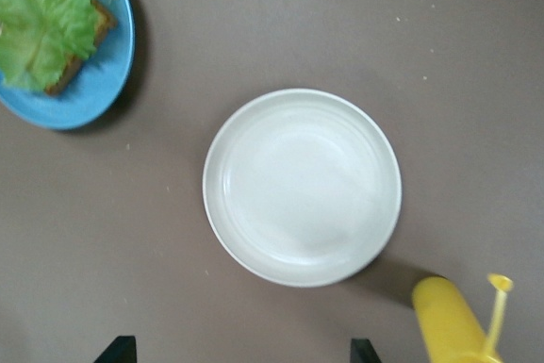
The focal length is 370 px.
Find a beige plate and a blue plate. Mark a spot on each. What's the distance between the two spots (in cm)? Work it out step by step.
Beige plate: at (303, 186), depth ≈ 38.0 cm
Blue plate: at (89, 98), depth ≈ 39.4 cm
Gap across the image ≈ 25.1 cm
Depth gap = 39.4 - 38.0 = 1.4 cm
Total distance = sqrt(gap across the image^2 + depth gap^2) = sqrt(25.1^2 + 1.4^2) = 25.1 cm
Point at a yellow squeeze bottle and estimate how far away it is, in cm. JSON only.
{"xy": [457, 353], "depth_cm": 25.9}
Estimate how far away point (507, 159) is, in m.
0.34
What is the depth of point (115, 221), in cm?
44.4
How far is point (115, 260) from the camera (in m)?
0.46
